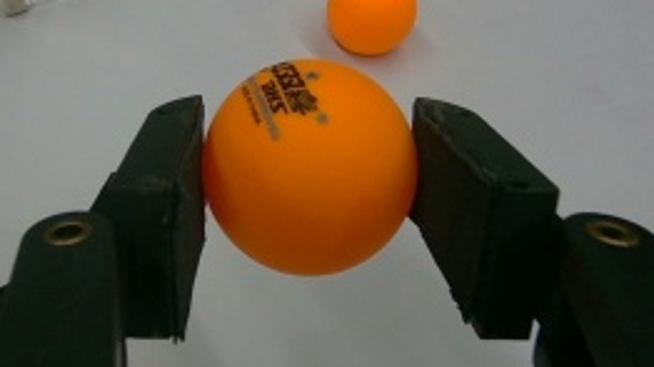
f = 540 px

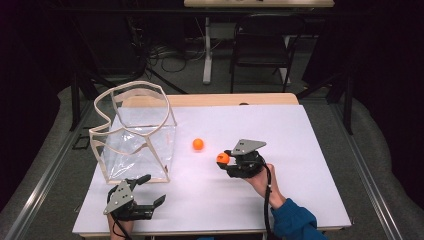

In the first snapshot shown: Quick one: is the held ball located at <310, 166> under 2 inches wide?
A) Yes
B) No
A) Yes
